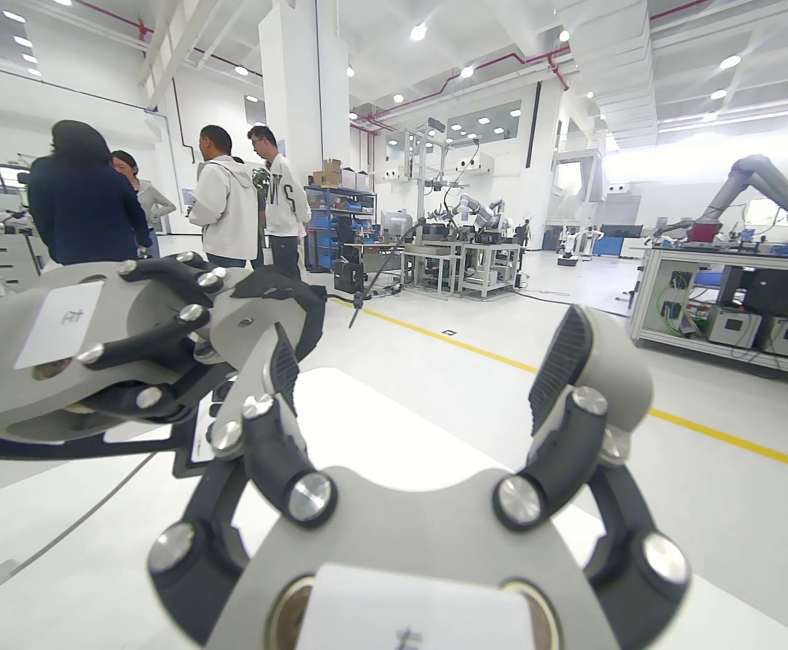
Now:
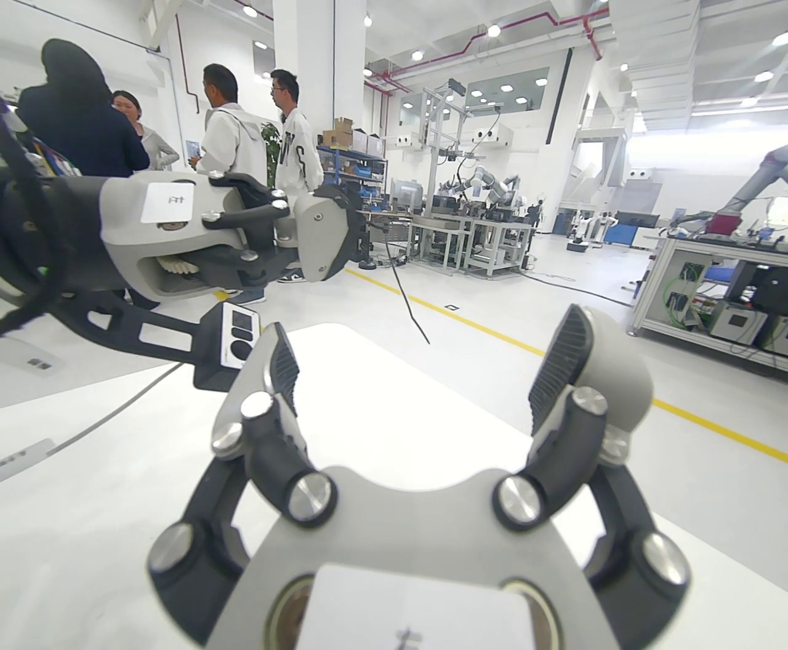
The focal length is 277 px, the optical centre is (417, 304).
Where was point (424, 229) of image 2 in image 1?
[416, 257]
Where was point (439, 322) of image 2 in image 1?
[437, 347]
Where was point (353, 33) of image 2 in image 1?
[337, 83]
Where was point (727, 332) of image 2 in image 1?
[726, 337]
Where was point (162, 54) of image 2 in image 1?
[160, 113]
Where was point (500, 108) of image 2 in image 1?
[478, 140]
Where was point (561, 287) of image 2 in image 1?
[556, 303]
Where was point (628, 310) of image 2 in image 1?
[625, 321]
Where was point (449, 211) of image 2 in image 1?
[439, 237]
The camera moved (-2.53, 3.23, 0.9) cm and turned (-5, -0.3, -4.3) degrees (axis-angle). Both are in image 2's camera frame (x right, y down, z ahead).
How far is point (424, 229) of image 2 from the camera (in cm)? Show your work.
In image 1: (416, 257)
Lens distortion: small
Without the rotation = (416, 257) rotated by (5, 0.3, 4.3) degrees = (422, 232)
Disparity in y = 232 - 229 = 3 px, too small to triangulate
Depth by eye: about 463.6 cm
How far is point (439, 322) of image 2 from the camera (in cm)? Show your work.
In image 1: (437, 347)
Lens distortion: small
Without the rotation = (437, 347) rotated by (5, 0.3, 4.3) degrees = (436, 324)
Disparity in x = 436 - 439 = -3 px, too small to triangulate
Depth by eye: about 250.2 cm
